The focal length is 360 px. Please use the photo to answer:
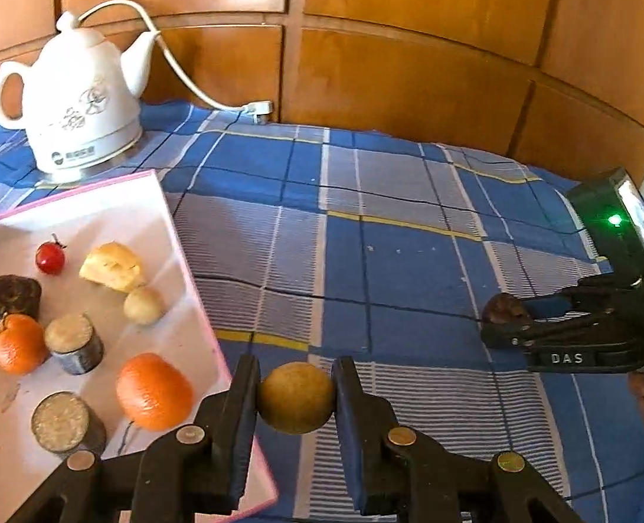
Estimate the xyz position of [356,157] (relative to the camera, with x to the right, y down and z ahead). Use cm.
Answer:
(4.4, -12.9, 43.7)

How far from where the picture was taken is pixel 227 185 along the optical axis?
0.35m

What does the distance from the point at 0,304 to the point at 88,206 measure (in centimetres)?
14.0

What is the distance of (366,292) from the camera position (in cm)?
27.4

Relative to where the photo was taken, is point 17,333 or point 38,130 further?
point 38,130

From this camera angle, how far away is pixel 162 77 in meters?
0.46

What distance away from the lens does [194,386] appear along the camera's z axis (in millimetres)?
189

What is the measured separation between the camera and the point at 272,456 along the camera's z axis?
0.17 meters

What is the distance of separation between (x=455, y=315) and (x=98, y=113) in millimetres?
400

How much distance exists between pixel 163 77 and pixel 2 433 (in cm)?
50.8

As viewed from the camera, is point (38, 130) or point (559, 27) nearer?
point (38, 130)

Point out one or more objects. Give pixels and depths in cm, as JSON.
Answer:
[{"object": "small round tan fruit", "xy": [297, 399], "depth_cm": 9.7}, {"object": "pink-rimmed white tray", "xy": [185, 267], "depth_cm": 22.0}, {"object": "cherry tomato", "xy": [50, 258], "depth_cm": 22.1}, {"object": "white kettle", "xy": [72, 113], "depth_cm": 29.2}]

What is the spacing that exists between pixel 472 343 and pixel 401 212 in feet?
0.52

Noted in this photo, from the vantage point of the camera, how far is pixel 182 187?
1.105 ft

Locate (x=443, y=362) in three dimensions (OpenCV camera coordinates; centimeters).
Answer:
(8.4, 6.8, 23.4)

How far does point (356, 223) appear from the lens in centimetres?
33.6

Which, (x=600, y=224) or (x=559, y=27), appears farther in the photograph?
(x=559, y=27)

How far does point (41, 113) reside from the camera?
0.28 metres
